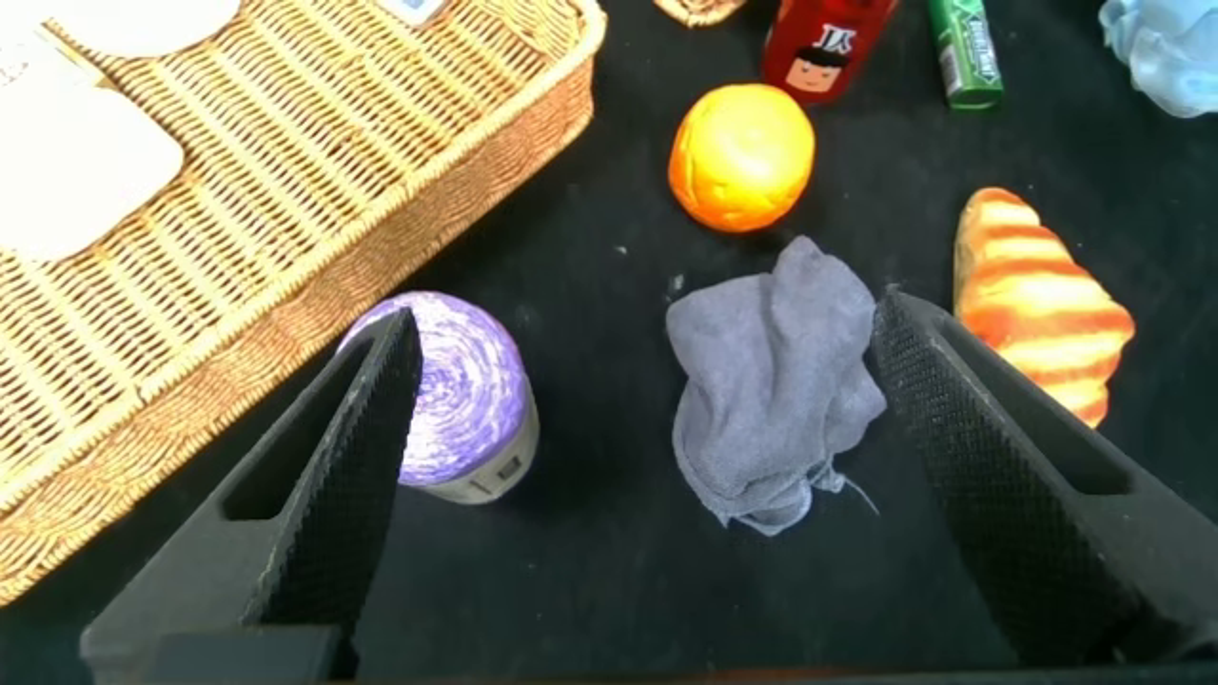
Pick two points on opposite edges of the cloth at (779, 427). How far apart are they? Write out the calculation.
Physical size ≈ 11.9 cm
Opposite edges: (764, 272), (789, 526)
Size in the image = √((789 - 764)² + (526 - 272)²) = 255 px
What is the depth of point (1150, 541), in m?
0.069
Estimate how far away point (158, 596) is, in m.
0.065
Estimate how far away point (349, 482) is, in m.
0.088
